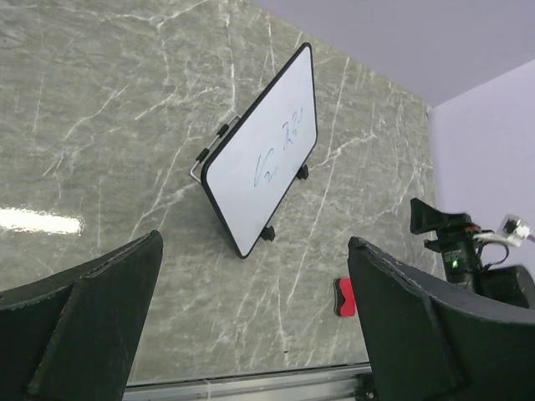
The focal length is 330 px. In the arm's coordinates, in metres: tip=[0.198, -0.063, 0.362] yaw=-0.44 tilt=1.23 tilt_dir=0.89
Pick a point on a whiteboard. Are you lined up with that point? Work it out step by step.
Whiteboard: pixel (249, 171)
Going straight down, the gripper lands at: (116, 274)
Offset right in the picture ≈ 0.135 m
Offset up in the picture ≈ 0.141 m
Picture right, in the arm's axes = (cos(yaw), sin(yaw)) = (cos(-0.44), sin(-0.44)) = (0.905, -0.426)
Picture up, in the arm's axes = (-sin(yaw), cos(yaw)) = (0.426, 0.905)
Move = offset right * picture right + offset up * picture up = 0.135 * (0.905, -0.426) + 0.141 * (0.426, 0.905) = (0.182, 0.070) m
New position = tip + move = (0.198, -0.063) + (0.182, 0.070) = (0.380, 0.007) m
Length of the move = sqrt(0.182^2 + 0.070^2) = 0.195 m
Lined up (within 0.02 m)? 0.195 >= 0.02, so no
